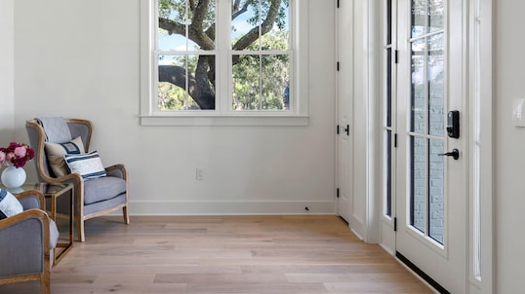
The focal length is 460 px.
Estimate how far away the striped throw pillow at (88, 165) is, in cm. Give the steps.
Endpoints: (66, 166), (103, 166)
Real span ≈ 32.8 cm
Span in the image = 103 - 66 = 37 px
Depth = focal length × real span / span in the image = 460 × 32.8 / 37 = 407.8 cm
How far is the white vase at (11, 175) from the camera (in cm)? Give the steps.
Endpoints: (0, 177), (26, 177)
Real span ≈ 19.0 cm
Span in the image = 26 - 0 = 26 px
Depth = focal length × real span / span in the image = 460 × 19.0 / 26 = 336.2 cm
